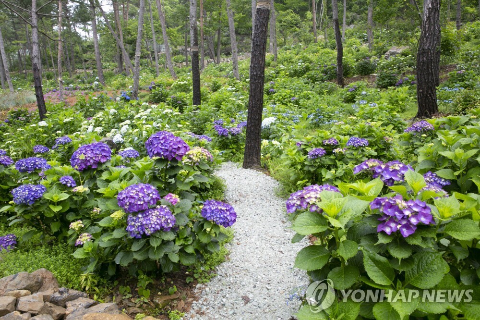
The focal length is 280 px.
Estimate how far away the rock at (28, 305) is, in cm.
206.6
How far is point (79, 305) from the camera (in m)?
2.221
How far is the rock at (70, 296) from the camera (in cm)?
228.7
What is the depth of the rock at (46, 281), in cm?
242.6
